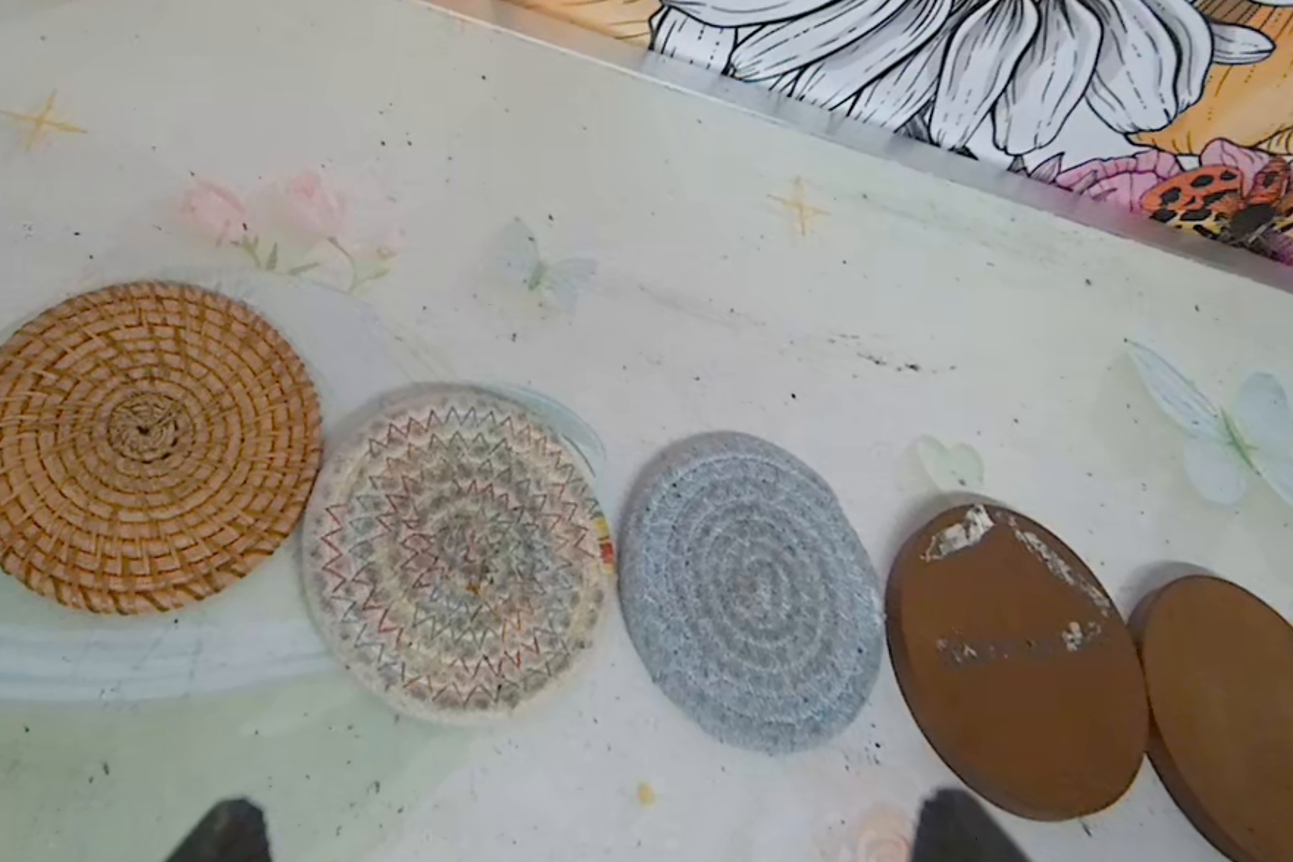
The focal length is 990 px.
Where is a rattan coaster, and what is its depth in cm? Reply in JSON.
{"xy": [138, 420], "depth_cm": 31.9}
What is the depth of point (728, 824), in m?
0.319
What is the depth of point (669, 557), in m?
0.354
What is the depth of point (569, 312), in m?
0.408
